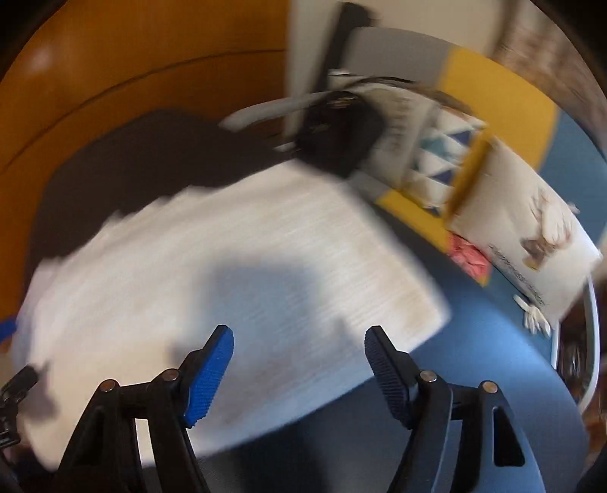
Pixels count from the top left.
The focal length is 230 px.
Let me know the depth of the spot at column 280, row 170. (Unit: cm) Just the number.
24.5
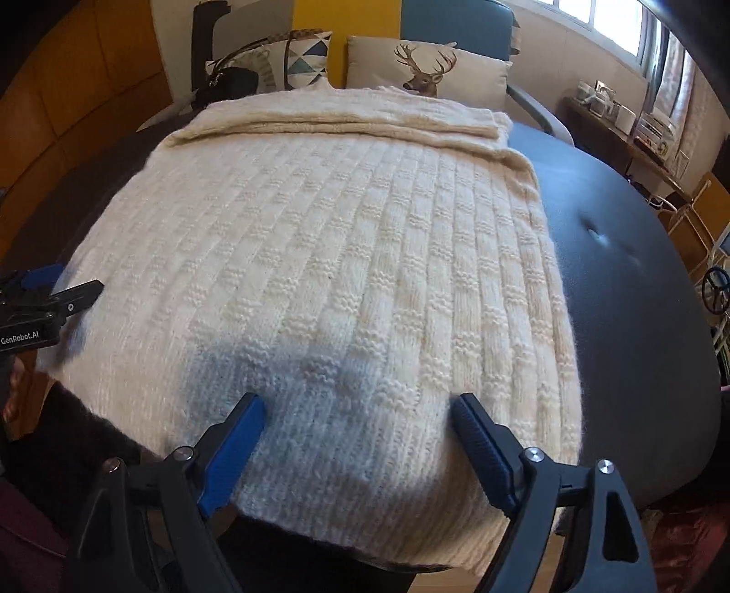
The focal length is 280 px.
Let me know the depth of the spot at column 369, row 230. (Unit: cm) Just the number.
16.6
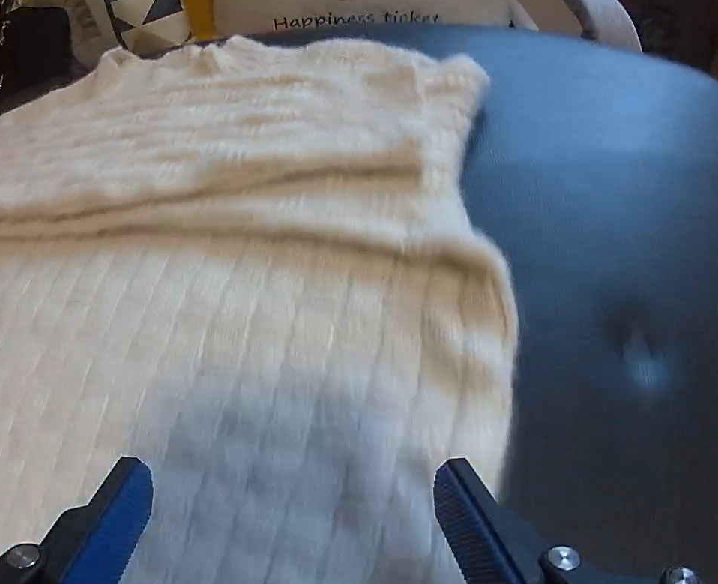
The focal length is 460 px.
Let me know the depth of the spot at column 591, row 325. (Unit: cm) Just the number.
15.1
